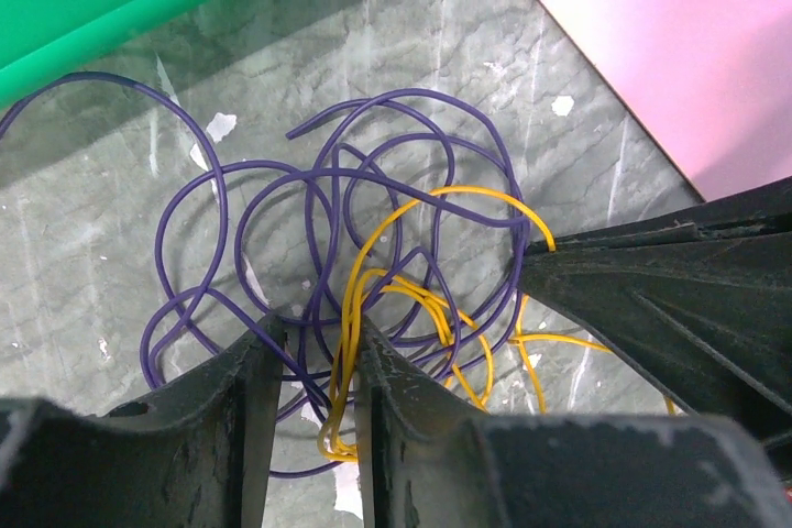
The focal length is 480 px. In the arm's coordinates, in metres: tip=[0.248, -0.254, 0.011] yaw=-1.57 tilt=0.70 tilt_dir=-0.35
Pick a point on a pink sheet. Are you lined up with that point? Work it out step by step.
Pink sheet: at (697, 59)
Going straight down, the gripper lands at: (312, 317)
Gap right in the picture ≈ 0.138 m
Gap up in the picture ≈ 0.085 m
Picture right, in the arm's axes = (cos(yaw), sin(yaw)) = (cos(-1.57), sin(-1.57)) = (0.001, -1.000)
Picture up, in the arm's axes = (-sin(yaw), cos(yaw)) = (1.000, 0.001)
Move = gap right × picture right + gap up × picture up = 0.138 × (0.001, -1.000) + 0.085 × (1.000, 0.001) = (0.085, -0.138) m
Goal = tip + move = (0.248, -0.254) + (0.085, -0.138) = (0.333, -0.392) m
Length of the move = √(0.085² + (-0.138)²) = 0.162 m
Lined up (within 0.02 m)? 0.162 ≥ 0.02, so no
